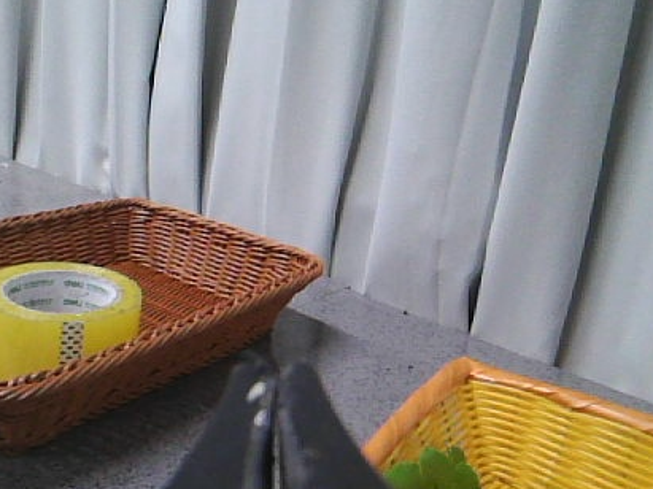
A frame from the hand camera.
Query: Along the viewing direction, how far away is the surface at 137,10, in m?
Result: 0.869m
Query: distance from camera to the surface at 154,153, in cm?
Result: 90.6cm
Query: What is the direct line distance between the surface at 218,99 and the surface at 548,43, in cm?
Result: 37.2cm
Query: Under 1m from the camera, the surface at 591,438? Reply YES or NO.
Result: YES
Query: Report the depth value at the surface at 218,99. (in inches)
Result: 33.8in
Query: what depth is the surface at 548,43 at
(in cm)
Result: 63.7cm
